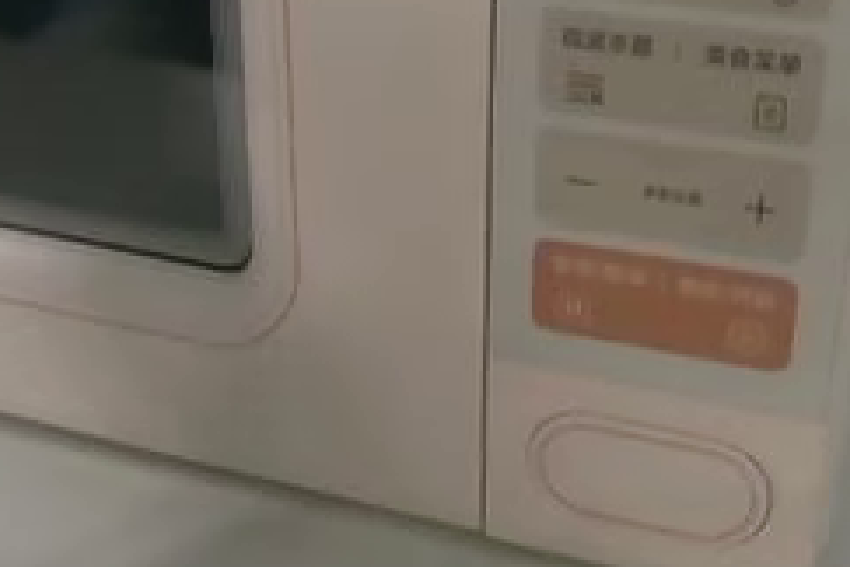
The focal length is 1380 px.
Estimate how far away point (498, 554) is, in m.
0.363
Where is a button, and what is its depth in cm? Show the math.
Location: (697, 197)
Endpoints: (538, 175), (805, 213)
Size in pixels = √((805 - 538)² + (213 - 175)²) = 270 px
Physical size ≈ 5.8 cm
Distance = focal length × physical size / size in pixels = 1380 × 5.8 / 270 = 29.6 cm
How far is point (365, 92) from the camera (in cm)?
31.3
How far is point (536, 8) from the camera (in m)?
0.290
